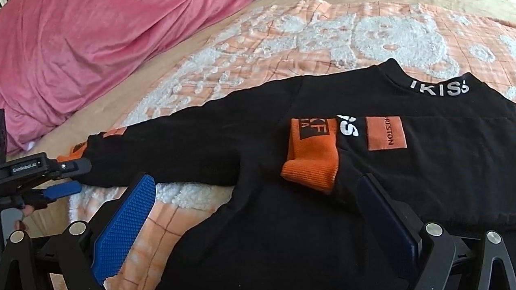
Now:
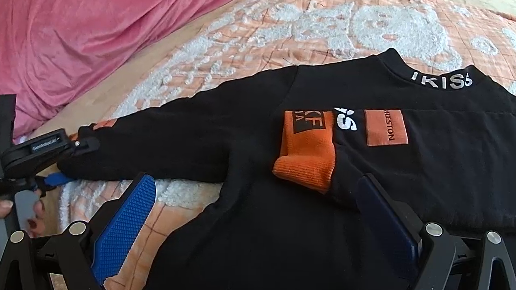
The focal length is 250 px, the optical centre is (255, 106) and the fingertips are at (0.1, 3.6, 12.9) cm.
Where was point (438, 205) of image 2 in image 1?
[436, 205]
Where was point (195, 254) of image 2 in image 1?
[208, 252]
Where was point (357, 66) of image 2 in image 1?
[359, 76]
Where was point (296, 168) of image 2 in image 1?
[303, 171]
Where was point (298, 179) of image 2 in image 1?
[305, 181]
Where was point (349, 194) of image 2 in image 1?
[350, 194]
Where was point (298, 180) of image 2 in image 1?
[304, 182]
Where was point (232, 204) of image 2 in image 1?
[242, 205]
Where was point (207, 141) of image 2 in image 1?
[217, 148]
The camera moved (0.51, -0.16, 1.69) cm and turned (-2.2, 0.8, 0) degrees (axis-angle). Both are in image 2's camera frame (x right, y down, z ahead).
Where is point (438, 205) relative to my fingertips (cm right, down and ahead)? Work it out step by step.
In image 1: (436, 205)
Lens distortion: large, but it has little effect on this depth
Without the rotation = (436, 205) rotated by (2.2, -0.8, 0) degrees = (428, 193)
Parallax in y = 193 - 205 = -12 px
Pixels from centre = 193 - 106 = 87 px
Depth = (focal length * move down - pixels from centre * move ahead) / parallax = (250 * (-0.16) - 87 * 1.69) / (-12) = (-40 - 147.03) / (-12) = -187.03 / (-12) = 15.6 cm
Right of the camera: about 15.4 cm
Down from the camera: about 8.3 cm
Offset = (right, down, depth) - fingertips = (15.4, 8.3, 15.6) - (0.1, 3.6, 12.9) = (15.3, 4.7, 2.7) cm
Between the fingers? no
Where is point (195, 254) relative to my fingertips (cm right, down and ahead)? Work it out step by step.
In image 1: (208, 252)
Lens distortion: too large to triangulate
Depth: about 16.1 cm
Right of the camera: about -4.6 cm
Down from the camera: about 11.2 cm
Offset = (right, down, depth) - fingertips = (-4.6, 11.2, 16.1) - (0.1, 3.6, 12.9) = (-4.7, 7.6, 3.2) cm
Between the fingers? no
